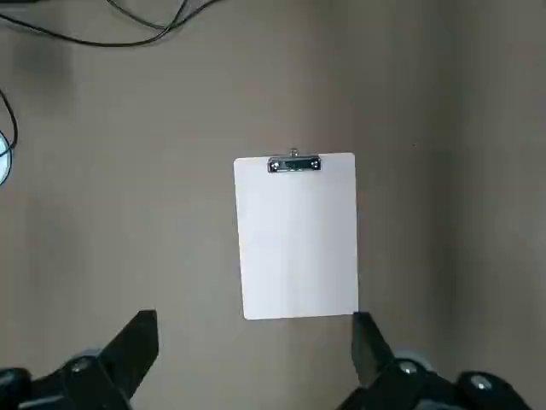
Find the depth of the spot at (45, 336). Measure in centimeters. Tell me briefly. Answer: The depth is 63.6 cm.
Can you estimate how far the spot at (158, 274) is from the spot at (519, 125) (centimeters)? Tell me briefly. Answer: The distance is about 73.0 cm.
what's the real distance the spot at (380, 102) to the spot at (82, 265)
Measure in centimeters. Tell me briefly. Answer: About 63.6 cm apart.
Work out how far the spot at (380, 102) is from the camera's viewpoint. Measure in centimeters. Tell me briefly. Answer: It's 60.2 cm away.
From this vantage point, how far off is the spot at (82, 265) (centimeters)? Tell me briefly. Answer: It's roughly 62.6 cm from the lens.
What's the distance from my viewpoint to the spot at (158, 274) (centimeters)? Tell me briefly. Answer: 62.9 cm or so.
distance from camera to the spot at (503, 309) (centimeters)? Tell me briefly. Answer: Somewhere near 63.3 cm.
